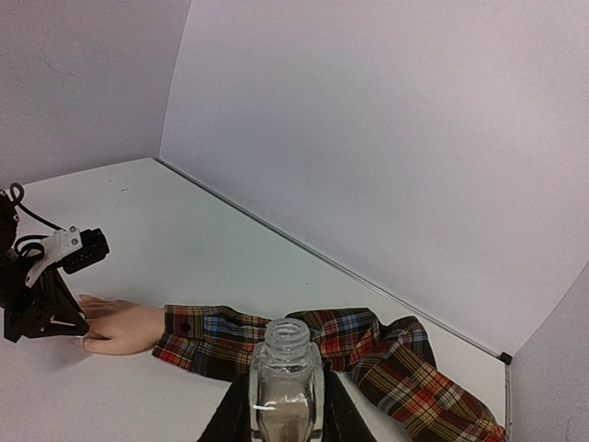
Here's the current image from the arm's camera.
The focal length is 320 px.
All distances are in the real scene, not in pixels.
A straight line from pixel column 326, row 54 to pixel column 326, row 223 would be 38.1 cm long.
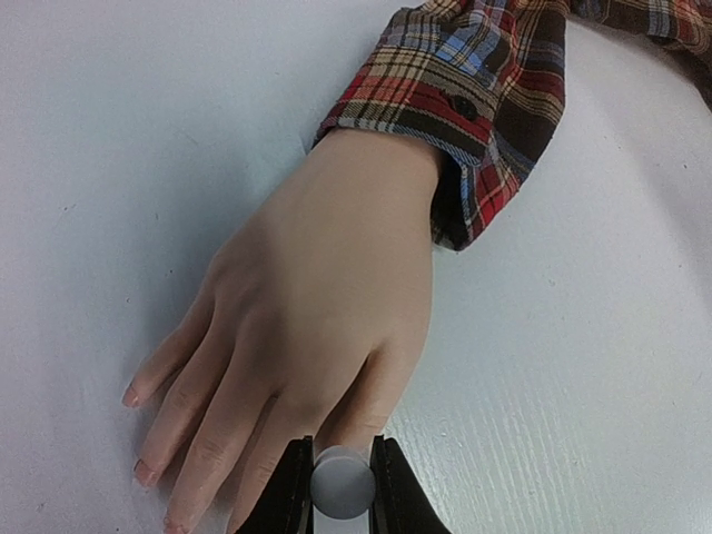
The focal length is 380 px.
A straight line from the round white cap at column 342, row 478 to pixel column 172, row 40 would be 26.2 cm long.
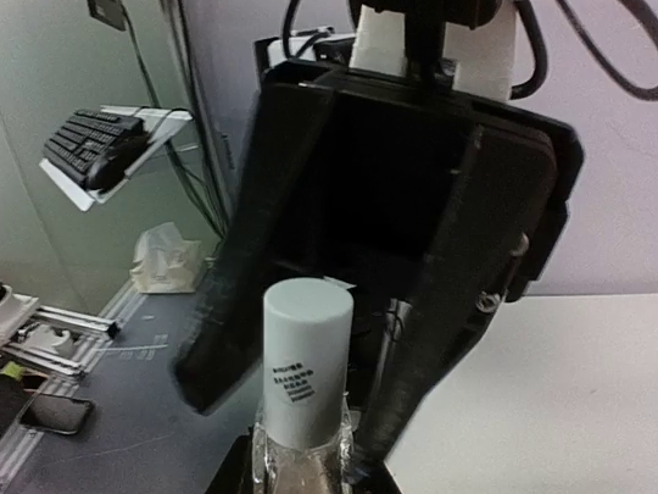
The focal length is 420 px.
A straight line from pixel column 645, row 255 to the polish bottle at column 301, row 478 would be 78.7 cm long.
